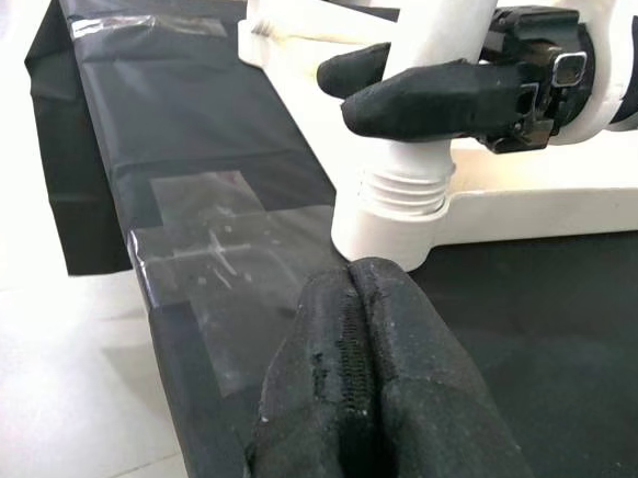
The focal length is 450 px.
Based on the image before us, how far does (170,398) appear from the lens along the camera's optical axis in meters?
0.152

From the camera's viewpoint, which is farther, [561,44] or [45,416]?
[45,416]

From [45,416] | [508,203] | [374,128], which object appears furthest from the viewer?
[45,416]

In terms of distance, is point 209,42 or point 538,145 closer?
point 538,145

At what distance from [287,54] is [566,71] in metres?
0.292

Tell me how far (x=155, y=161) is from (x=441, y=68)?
0.191m

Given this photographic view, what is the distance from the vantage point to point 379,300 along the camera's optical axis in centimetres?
7.5

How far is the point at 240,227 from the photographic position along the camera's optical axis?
0.235 metres

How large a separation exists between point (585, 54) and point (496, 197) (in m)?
0.069

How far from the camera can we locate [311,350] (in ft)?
0.214

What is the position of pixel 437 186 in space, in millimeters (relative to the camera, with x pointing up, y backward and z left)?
(21, -179, -48)

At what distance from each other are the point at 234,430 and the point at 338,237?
107mm

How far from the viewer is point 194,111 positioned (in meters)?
0.345

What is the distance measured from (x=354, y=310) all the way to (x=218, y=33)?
50.7 cm

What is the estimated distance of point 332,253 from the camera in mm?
225

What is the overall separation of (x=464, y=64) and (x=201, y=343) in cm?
13.7

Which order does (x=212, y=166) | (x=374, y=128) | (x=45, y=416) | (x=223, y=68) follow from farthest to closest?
(x=45, y=416) → (x=223, y=68) → (x=212, y=166) → (x=374, y=128)

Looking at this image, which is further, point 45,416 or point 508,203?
point 45,416

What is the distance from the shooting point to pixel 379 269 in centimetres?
8.6

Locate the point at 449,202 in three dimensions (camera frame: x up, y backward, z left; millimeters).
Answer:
(16, -198, -58)

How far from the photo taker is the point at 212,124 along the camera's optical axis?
33.1 centimetres

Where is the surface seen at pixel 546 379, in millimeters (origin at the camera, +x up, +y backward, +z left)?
(-59, -187, -96)

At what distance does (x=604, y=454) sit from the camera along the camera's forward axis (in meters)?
0.164
